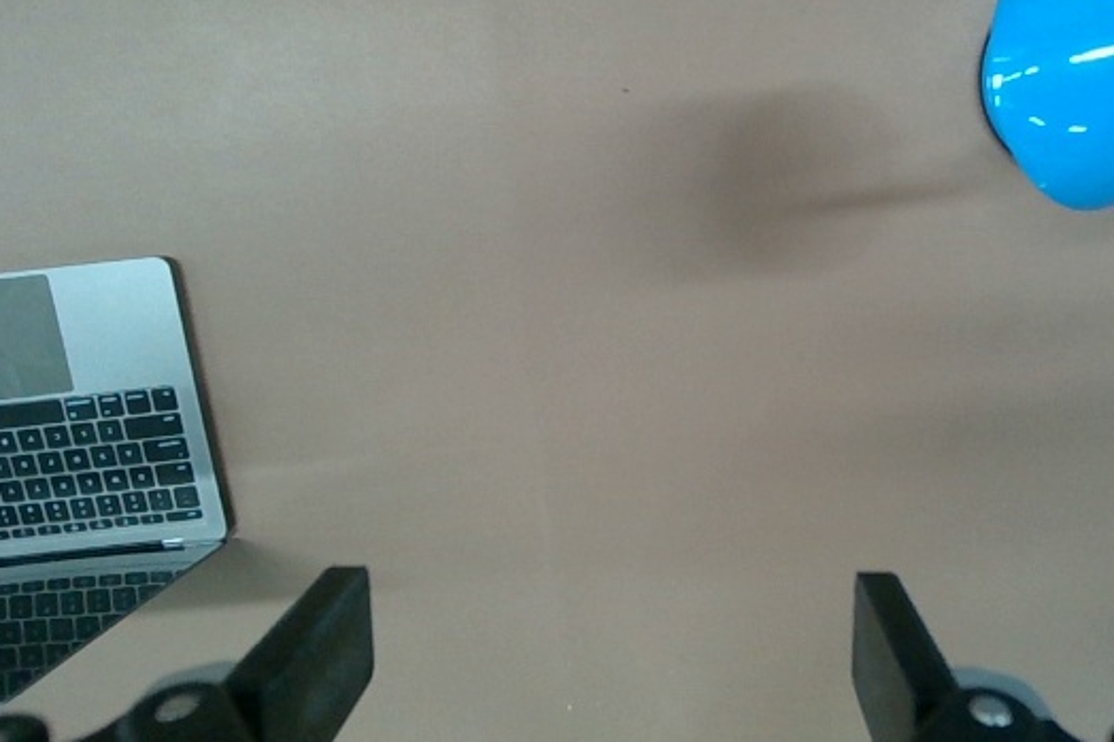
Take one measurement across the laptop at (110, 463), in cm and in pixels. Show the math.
Physical span ≈ 23.9 cm
Edges: (110, 262), (110, 626)
Span in the image = 626 - 262 = 364 px
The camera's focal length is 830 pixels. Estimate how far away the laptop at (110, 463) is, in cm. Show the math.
Depth = focal length × physical span / span in the image = 830 × 23.9 / 364 = 54.5 cm
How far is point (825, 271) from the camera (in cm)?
58.1
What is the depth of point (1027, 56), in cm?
33.7
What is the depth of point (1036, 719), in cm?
10.2
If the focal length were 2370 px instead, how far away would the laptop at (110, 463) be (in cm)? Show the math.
Depth = focal length × physical span / span in the image = 2370 × 23.9 / 364 = 155.6 cm
